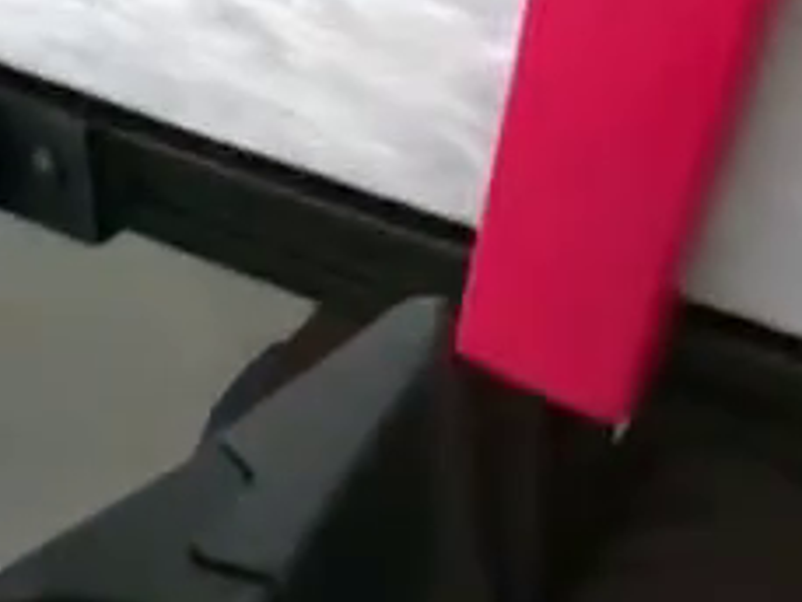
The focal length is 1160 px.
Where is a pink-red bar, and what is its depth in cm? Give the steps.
Pixel: (635, 85)
Endpoints: (515, 56), (736, 125)
Size in pixels = √((736 - 515)² + (125 - 56)²) = 232 px
Physical size ≈ 2.6 cm
Depth = focal length · physical size / size in pixels = 1160 · 2.6 / 232 = 13.0 cm
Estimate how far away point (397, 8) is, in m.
0.153
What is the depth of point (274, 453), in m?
0.072
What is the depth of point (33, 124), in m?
0.190
